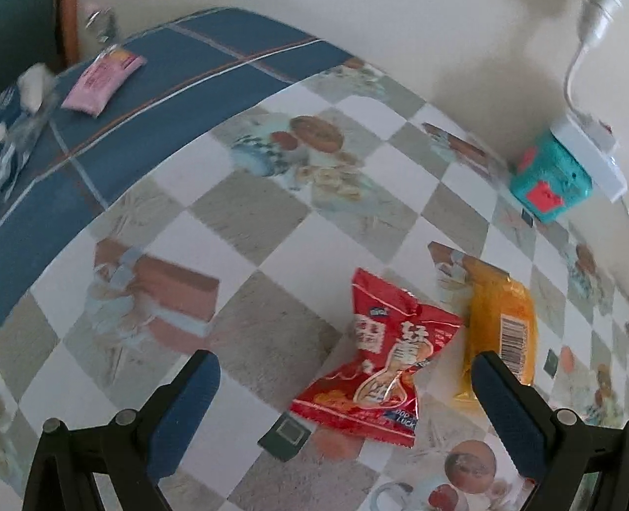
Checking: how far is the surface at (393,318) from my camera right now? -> 0.149 m
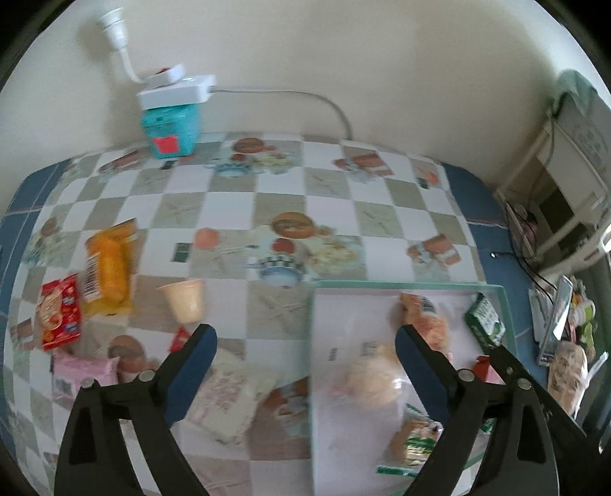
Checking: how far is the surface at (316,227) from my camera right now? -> 0.281 m
